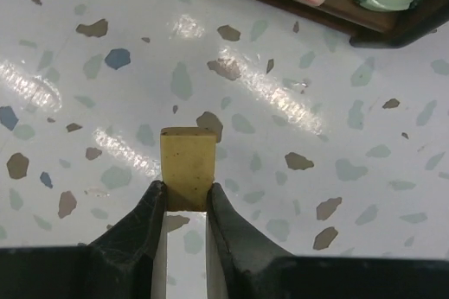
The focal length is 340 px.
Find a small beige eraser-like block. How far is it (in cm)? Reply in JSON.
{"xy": [188, 147], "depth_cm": 13.5}
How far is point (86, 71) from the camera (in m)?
0.209
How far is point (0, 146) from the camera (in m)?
0.222
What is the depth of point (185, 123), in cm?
21.6
